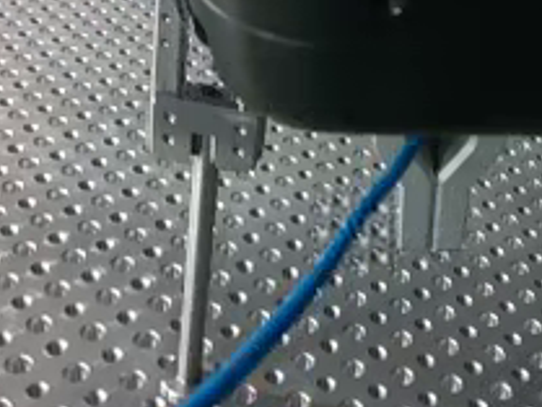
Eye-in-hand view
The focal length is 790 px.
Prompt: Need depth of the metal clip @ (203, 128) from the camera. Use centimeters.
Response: Roughly 22.1 centimeters from the viewpoint.

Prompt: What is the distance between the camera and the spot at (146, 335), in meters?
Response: It's roughly 0.317 meters from the lens.

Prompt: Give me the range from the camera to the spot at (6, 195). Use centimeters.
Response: The depth is 37.4 centimeters.

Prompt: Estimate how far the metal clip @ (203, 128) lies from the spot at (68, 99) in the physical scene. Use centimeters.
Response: My estimate is 24.8 centimeters.

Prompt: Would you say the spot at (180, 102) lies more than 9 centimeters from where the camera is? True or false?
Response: True

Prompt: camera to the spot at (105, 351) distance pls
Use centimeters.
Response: Estimated at 30.6 centimeters.

